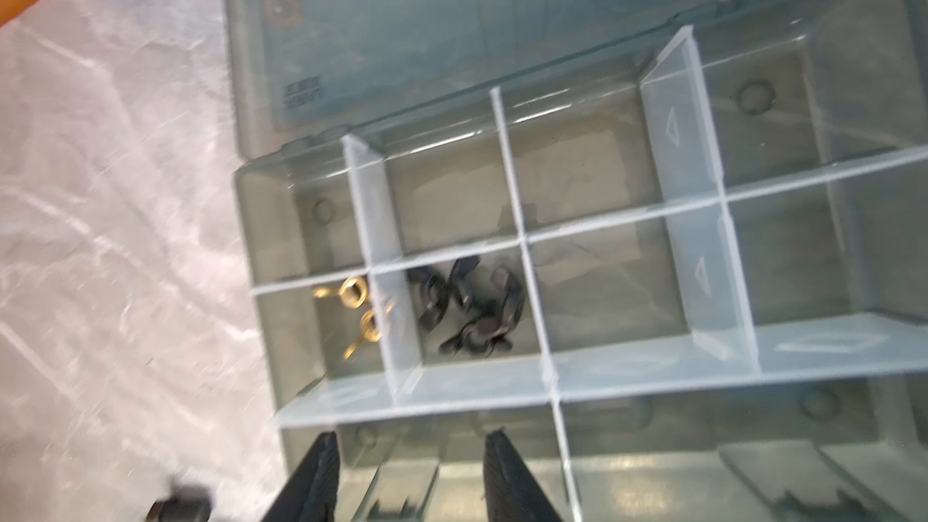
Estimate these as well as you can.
Question: To center the grey organizer box near (800, 211) on the gripper's axis, what sideways and vertical motion is required? [cm]
Answer: right 18.5 centimetres, up 2.1 centimetres

Question: The grey organizer box near (800, 211): still ahead of the fingertips after they advance 20 centimetres in the direction they face? Yes or no?
Answer: no

